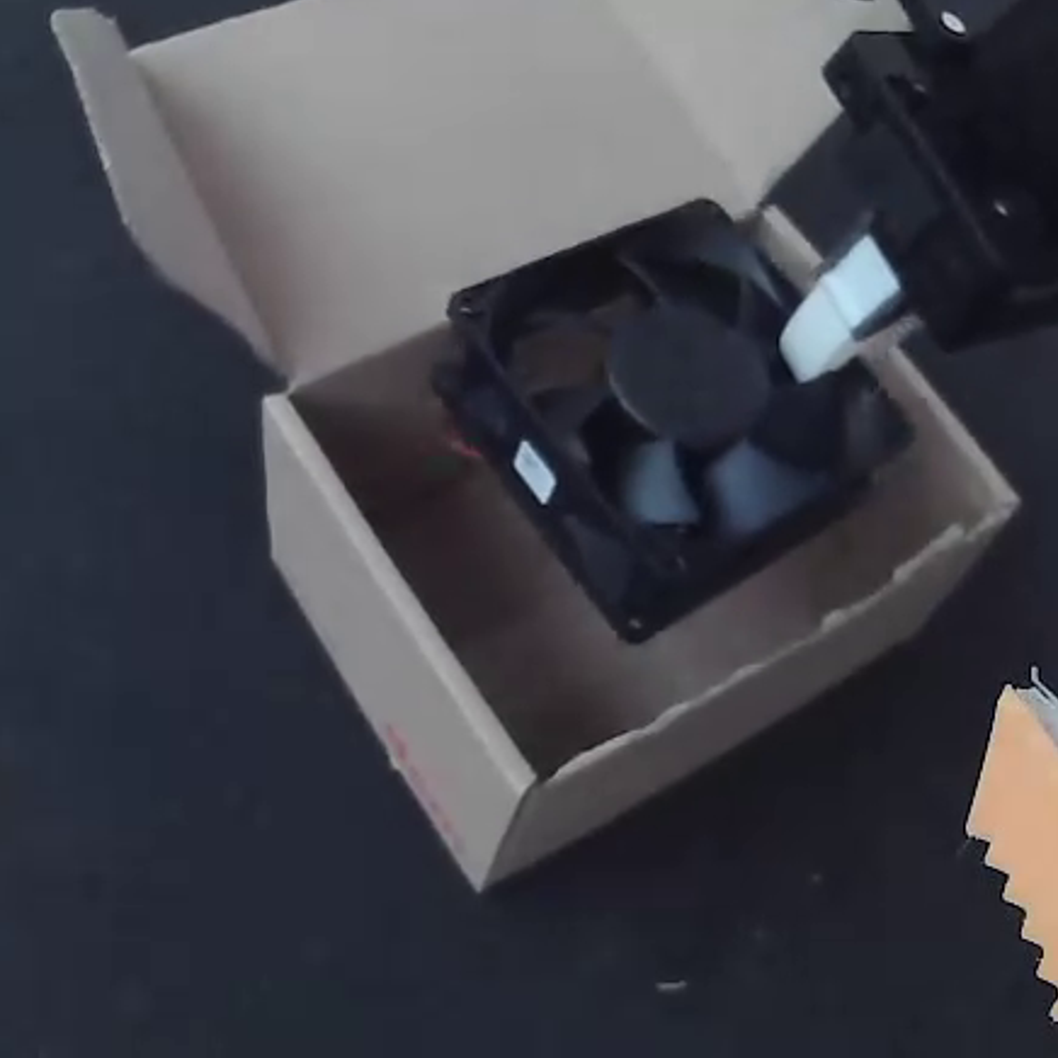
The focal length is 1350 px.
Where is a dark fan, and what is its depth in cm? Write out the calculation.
Pixel: (624, 384)
Edges: (553, 258), (780, 548)
Apparent size = √((780 − 553)² + (548 − 258)²) = 368 px
Physical size ≈ 9.2 cm
Distance from the camera = focal length × physical size ÷ apparent size = 1350 × 9.2 ÷ 368 = 33.7 cm
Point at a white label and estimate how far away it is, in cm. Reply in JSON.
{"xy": [532, 469], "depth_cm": 32.3}
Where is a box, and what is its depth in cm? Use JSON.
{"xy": [338, 158], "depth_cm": 37.7}
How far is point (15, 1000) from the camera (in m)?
0.34
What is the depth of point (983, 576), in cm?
45.6
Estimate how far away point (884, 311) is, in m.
0.29
